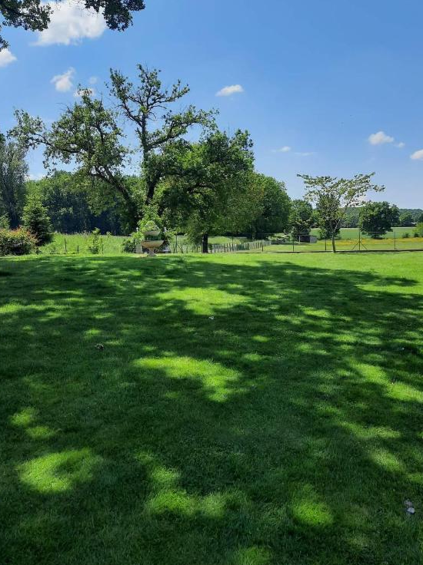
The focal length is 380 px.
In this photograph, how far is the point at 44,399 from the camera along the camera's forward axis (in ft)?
11.9

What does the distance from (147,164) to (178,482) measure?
88.5 feet

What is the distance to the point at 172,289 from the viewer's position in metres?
8.78

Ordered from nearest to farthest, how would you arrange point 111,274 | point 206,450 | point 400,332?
point 206,450 < point 400,332 < point 111,274

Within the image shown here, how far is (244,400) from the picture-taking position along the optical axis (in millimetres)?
3704

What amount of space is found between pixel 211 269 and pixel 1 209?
51.9 meters

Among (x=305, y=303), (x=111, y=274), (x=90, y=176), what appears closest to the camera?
(x=305, y=303)

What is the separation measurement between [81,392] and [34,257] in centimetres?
1208

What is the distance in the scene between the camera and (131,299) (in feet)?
25.4

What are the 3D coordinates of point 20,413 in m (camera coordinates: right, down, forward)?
(-1.65, 1.13, 3.40)

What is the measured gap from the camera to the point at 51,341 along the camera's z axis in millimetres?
5214

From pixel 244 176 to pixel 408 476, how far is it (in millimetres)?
28977

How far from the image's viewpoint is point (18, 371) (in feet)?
13.9

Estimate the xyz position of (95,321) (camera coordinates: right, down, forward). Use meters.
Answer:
(-1.85, 0.61, 6.20)

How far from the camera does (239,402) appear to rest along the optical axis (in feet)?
12.0

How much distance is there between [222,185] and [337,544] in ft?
91.4

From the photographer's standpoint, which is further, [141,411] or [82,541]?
[141,411]

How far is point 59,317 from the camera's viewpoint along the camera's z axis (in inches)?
249

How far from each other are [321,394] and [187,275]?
724cm

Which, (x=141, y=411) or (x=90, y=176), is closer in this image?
(x=141, y=411)

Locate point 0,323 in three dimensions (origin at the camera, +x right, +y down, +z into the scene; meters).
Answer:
(-3.16, 0.61, 5.87)

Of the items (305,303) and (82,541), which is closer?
(82,541)

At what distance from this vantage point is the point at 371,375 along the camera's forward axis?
434cm
